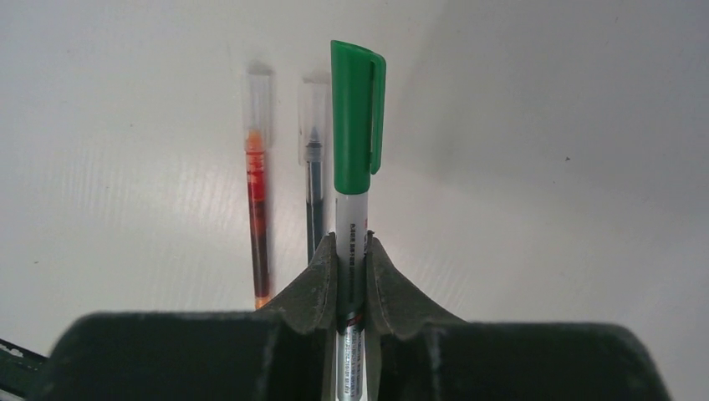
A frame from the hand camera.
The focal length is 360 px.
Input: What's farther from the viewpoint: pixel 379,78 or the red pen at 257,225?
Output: The red pen at 257,225 is the more distant one.
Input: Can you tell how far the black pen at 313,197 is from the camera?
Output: 20.3 cm, roughly.
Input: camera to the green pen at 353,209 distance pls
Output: Looks like 10.9 cm.
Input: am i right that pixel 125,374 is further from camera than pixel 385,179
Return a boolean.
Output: False
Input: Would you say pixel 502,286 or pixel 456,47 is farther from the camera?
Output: The more distant is pixel 502,286.
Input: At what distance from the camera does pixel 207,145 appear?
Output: Close to 20.5 cm.
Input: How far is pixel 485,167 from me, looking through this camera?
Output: Pixel 485,167 sits about 19.0 cm away.
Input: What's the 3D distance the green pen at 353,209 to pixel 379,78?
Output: About 3.8 cm apart.
